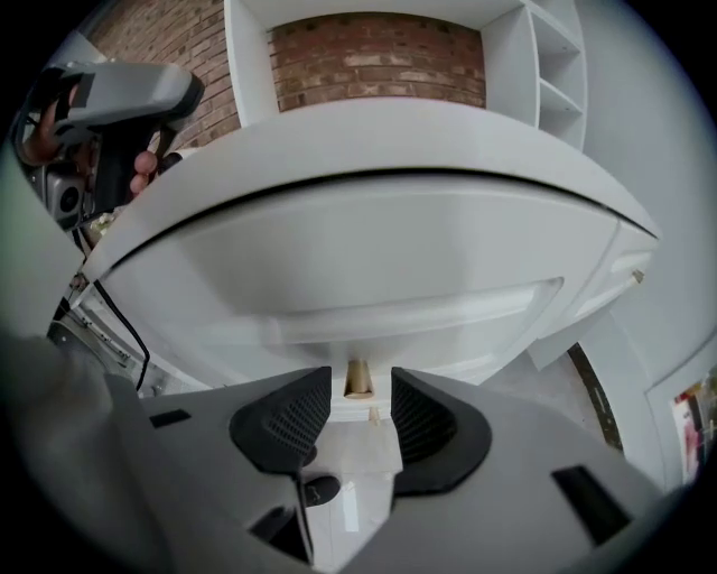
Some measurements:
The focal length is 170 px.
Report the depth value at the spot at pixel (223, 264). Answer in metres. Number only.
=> 0.057
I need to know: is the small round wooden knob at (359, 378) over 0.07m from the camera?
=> Yes
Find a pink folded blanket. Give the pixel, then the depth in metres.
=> Not in view
